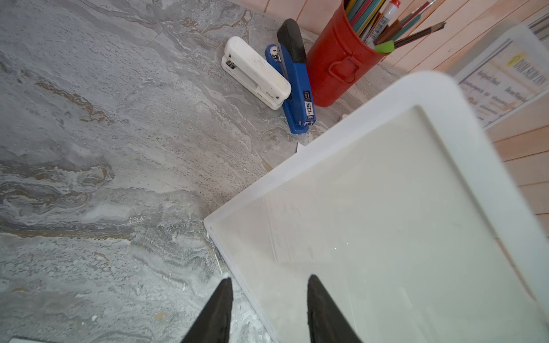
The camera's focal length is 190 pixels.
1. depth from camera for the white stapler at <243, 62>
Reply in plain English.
Looks like 25.7 cm.
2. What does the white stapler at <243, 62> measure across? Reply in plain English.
Somewhere near 4.5 cm.
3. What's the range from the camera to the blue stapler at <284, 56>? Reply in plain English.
Estimated at 28.7 cm.
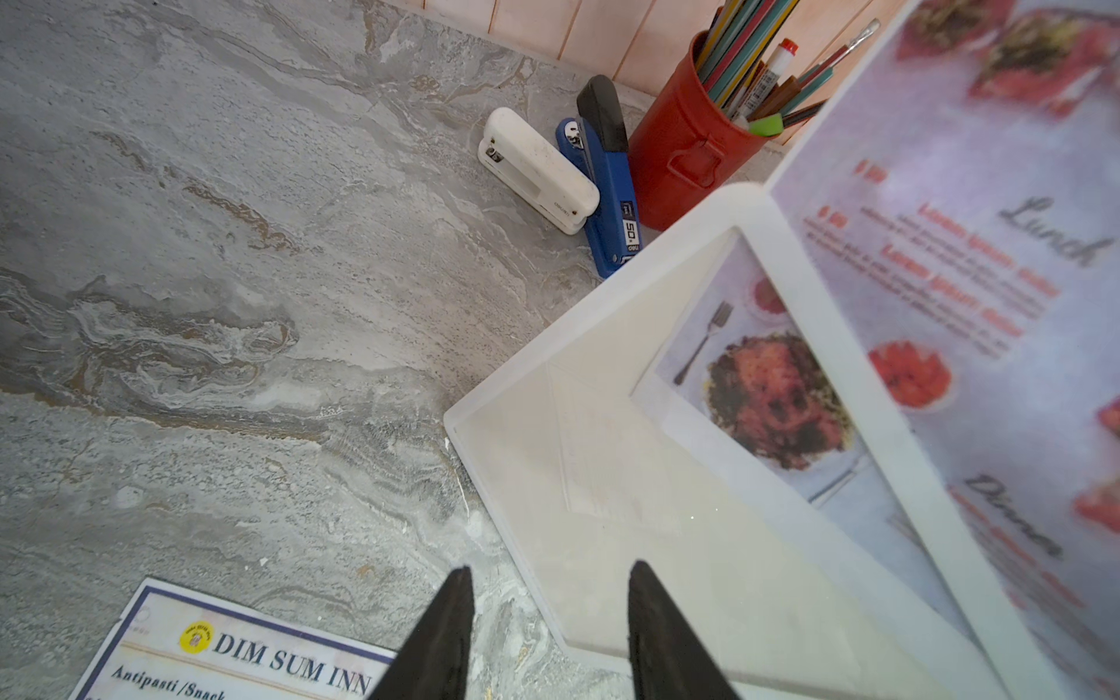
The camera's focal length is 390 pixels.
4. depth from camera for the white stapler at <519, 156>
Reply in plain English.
Looks like 30.2 cm.
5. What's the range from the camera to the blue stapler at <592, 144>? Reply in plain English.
Estimated at 32.5 cm.
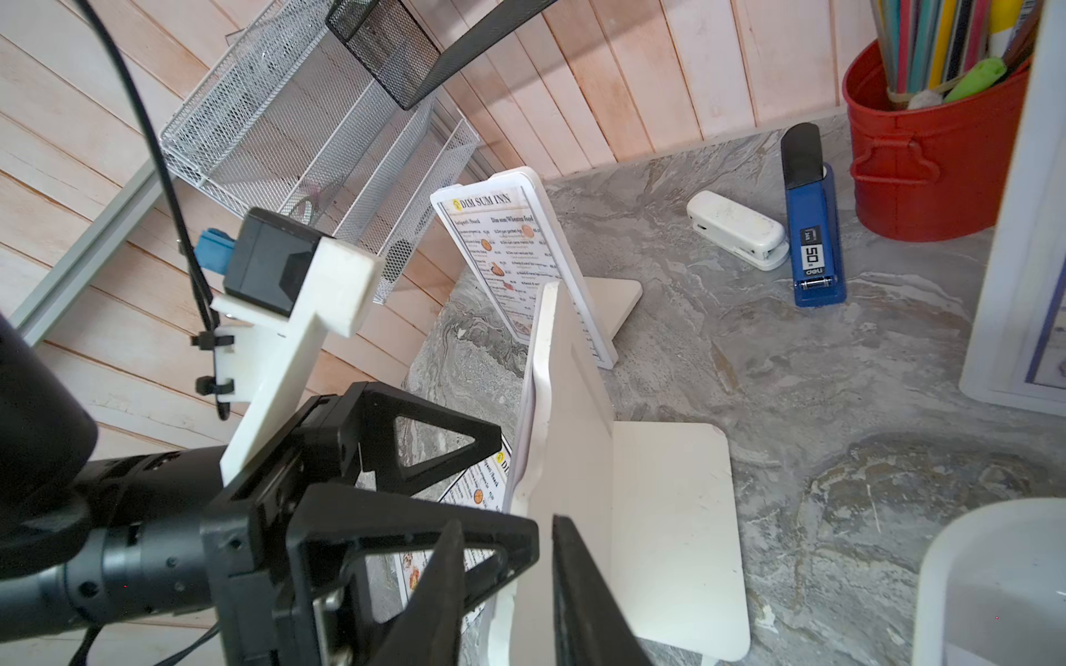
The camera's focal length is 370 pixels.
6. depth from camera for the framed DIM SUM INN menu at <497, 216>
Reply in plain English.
Looks like 35.1 cm.
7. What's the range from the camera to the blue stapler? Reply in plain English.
Estimated at 30.1 cm.
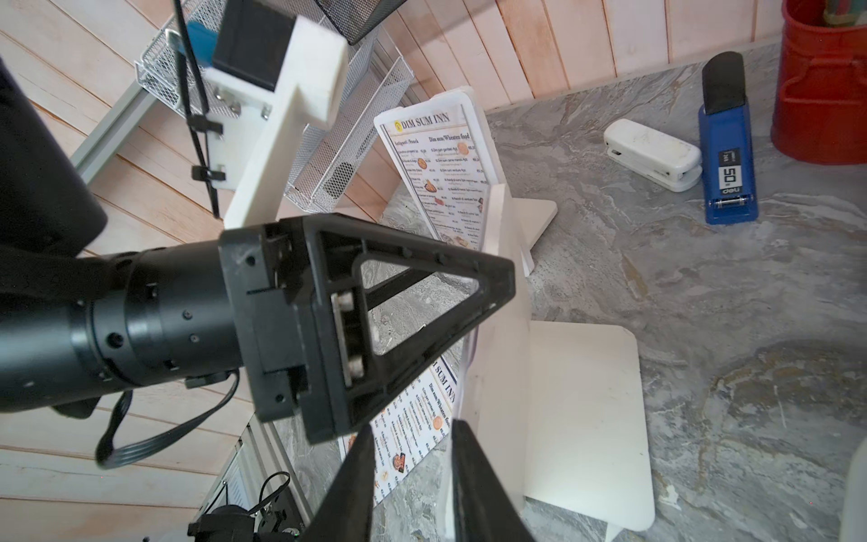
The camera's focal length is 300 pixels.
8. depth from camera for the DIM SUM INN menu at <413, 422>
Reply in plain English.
Looks like 39.2 cm.
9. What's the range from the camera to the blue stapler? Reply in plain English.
Estimated at 27.4 cm.
